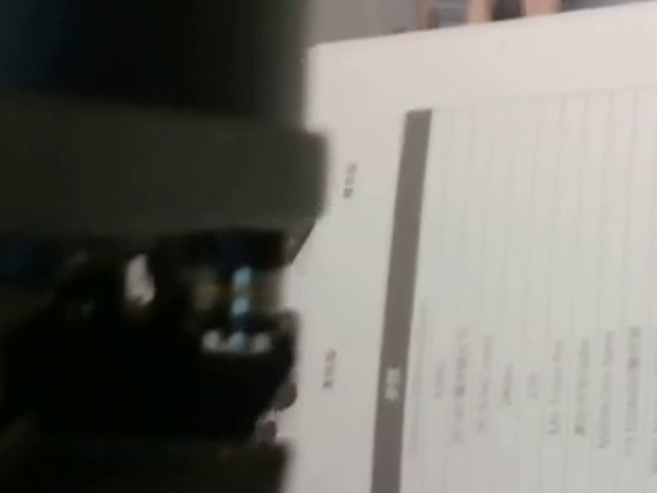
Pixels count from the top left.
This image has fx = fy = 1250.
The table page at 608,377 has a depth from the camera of 10.6 in.
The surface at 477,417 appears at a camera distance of 11.3 in.
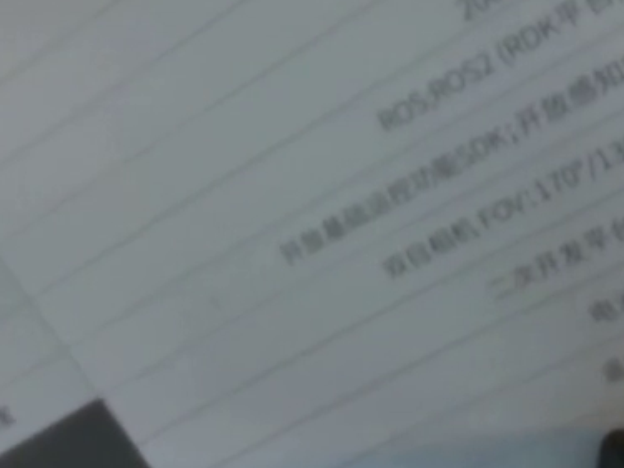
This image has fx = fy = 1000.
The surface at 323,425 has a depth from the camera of 4.7 in.
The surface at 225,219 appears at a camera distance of 4.5 in.
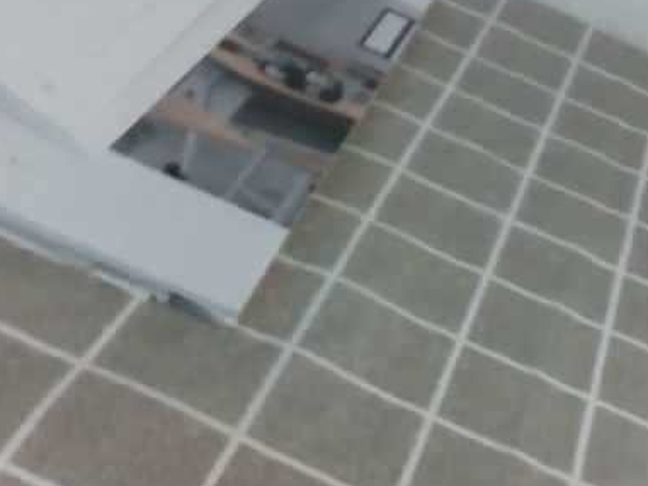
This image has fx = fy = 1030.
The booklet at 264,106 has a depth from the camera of 15.9 in.
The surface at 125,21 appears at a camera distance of 15.8 in.
